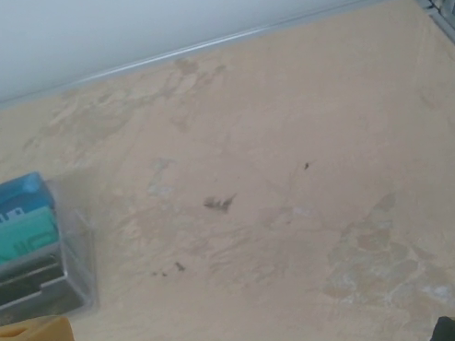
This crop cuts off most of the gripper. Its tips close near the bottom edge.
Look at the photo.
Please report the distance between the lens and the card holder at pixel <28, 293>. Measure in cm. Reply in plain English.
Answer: Its depth is about 31.0cm.
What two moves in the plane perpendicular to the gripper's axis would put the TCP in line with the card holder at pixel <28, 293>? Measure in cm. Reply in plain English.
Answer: It's 19.4cm left and 13.6cm down in the gripper's frame.
